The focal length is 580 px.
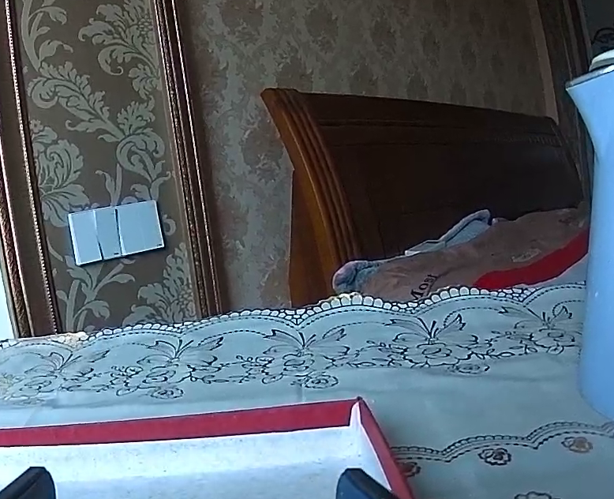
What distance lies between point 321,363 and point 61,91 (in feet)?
2.294

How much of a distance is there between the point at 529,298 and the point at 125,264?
680mm

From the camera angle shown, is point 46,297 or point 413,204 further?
point 413,204

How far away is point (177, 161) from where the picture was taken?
3.526ft

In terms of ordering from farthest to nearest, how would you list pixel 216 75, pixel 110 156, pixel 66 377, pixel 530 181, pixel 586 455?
pixel 530 181
pixel 216 75
pixel 110 156
pixel 66 377
pixel 586 455

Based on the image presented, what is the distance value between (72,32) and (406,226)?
88.3 cm

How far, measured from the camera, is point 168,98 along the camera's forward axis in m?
1.062

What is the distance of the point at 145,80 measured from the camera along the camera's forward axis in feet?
3.368

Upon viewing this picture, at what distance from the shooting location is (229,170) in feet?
4.001

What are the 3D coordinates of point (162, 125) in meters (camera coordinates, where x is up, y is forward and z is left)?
(0.234, 1.054, 0.258)

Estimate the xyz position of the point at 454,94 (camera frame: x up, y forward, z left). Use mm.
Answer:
(529, 1915, -512)

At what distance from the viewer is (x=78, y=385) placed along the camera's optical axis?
470 millimetres

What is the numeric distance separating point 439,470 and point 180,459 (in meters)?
0.142

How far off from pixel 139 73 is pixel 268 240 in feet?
1.525

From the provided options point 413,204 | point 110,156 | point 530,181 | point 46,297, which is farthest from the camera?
point 530,181

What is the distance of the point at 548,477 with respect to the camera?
0.271m

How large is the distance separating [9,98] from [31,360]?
0.493 metres

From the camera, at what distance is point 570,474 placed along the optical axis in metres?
0.271

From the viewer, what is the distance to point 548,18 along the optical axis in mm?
2597

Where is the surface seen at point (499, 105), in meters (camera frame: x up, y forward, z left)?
(0.568, 2.168, -0.761)

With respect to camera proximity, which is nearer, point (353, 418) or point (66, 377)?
point (353, 418)

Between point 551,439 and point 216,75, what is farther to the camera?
point 216,75

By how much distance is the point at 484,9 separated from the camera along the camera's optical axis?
2129mm
